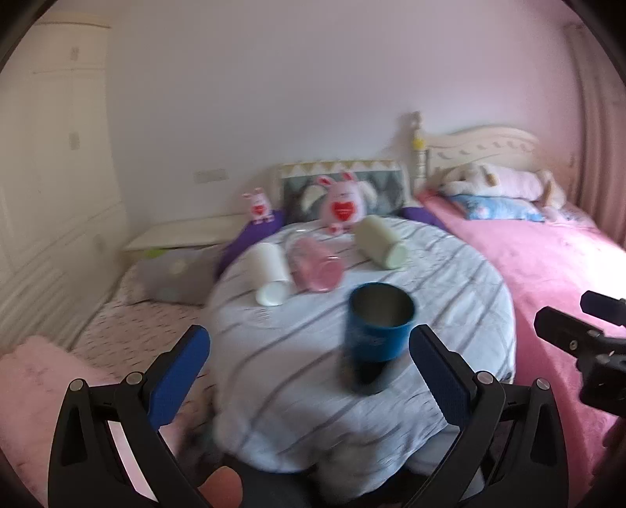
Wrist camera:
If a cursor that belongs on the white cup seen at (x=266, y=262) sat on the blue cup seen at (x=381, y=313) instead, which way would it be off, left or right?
Right
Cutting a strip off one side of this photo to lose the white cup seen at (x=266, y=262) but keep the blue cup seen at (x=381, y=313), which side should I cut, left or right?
Left
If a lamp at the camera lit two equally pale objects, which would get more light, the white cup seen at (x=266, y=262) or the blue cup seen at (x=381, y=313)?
The blue cup
